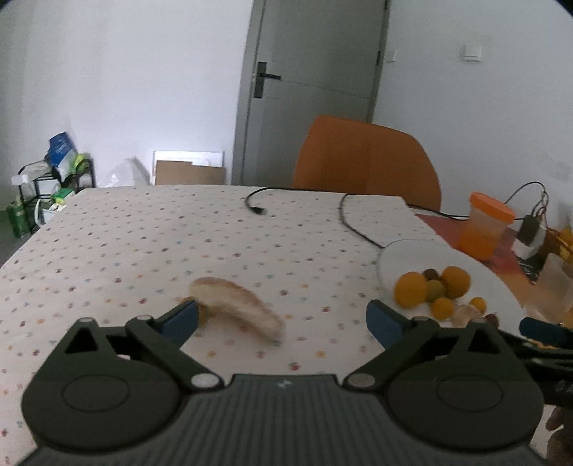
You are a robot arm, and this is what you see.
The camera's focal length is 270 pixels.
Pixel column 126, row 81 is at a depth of 122 cm.
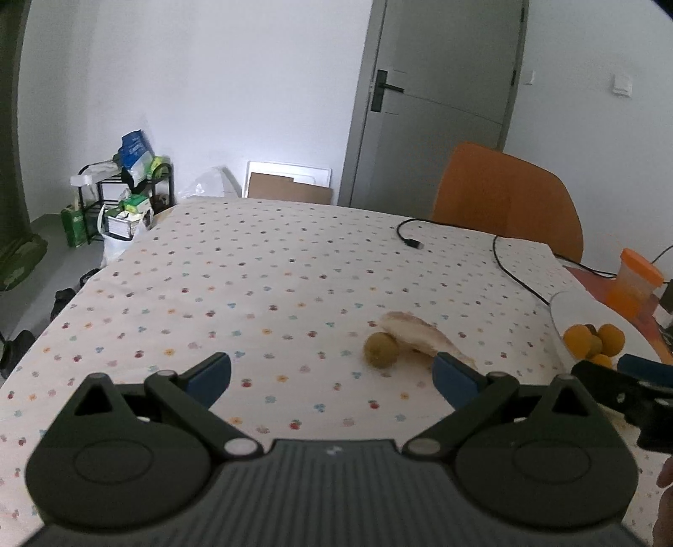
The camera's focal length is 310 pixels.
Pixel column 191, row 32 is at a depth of 116 cm.
